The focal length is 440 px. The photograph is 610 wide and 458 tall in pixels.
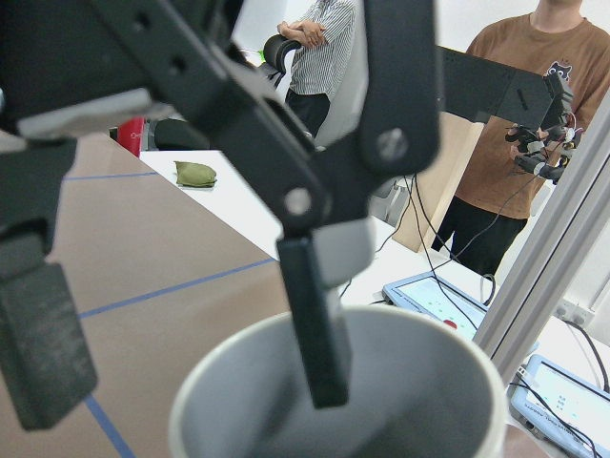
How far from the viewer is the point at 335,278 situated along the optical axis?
11.6cm

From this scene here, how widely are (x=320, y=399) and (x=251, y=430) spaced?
0.046 m

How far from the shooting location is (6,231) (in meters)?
0.115

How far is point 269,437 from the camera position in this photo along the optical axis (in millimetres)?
150

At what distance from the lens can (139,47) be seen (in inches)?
3.82

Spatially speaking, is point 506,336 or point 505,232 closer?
point 506,336

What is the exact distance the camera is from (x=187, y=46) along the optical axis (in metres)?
0.097

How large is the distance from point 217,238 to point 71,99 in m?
0.745

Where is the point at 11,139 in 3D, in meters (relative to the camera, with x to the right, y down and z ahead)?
(-0.074, -0.022, 0.110)

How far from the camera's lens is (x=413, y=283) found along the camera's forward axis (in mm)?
1050

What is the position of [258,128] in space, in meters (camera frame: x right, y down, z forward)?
(-0.011, -0.023, 0.102)

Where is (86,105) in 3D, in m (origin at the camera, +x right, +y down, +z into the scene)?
(-0.052, -0.029, 0.104)

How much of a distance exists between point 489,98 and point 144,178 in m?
0.857

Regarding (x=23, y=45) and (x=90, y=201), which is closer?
(x=23, y=45)

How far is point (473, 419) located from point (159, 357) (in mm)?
474

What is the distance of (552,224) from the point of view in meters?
0.490

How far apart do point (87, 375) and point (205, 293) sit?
547 millimetres

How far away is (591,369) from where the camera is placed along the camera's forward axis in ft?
3.188

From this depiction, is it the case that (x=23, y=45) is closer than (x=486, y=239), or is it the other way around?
(x=23, y=45)

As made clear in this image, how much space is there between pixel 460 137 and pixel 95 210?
904 mm

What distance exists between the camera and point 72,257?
665 millimetres

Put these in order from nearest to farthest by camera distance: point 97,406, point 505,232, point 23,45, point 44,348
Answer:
point 23,45
point 44,348
point 97,406
point 505,232

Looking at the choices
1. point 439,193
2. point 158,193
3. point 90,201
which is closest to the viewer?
point 90,201
